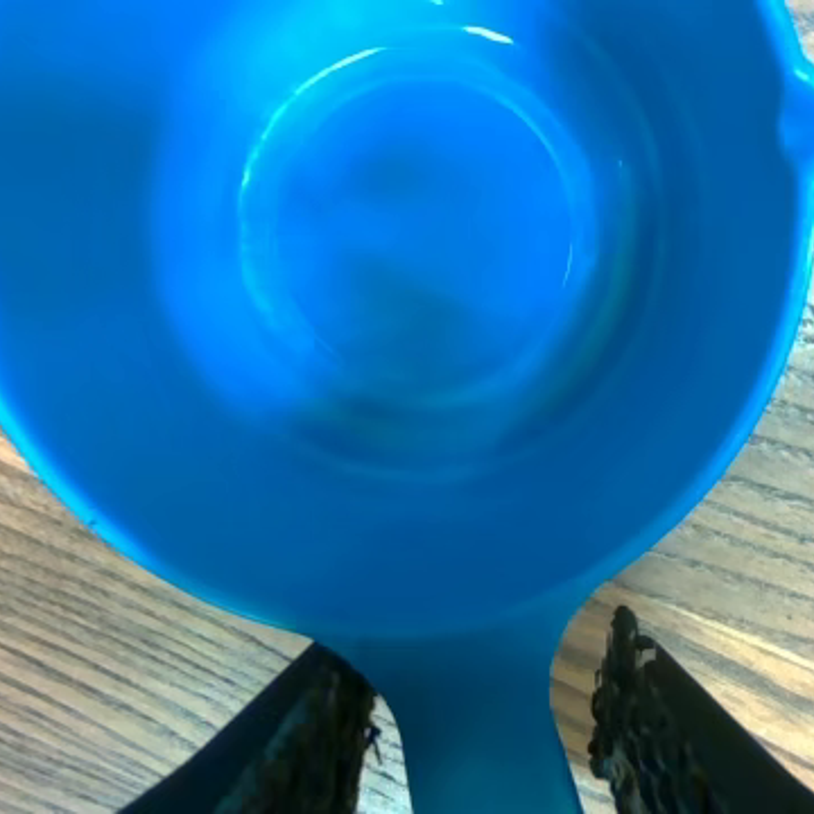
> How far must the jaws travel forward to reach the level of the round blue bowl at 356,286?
4.1 cm
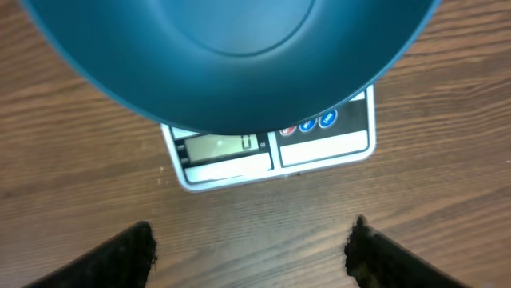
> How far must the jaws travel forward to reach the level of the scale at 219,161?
10.0 cm
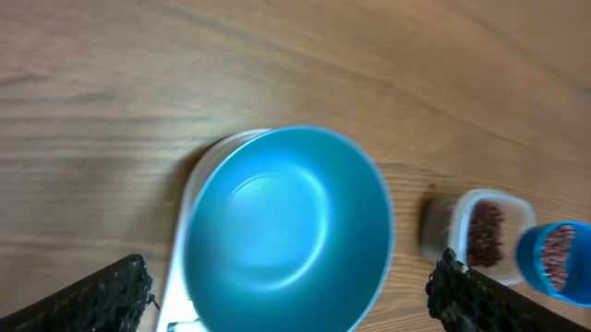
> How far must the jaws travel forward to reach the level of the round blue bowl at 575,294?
15.3 cm
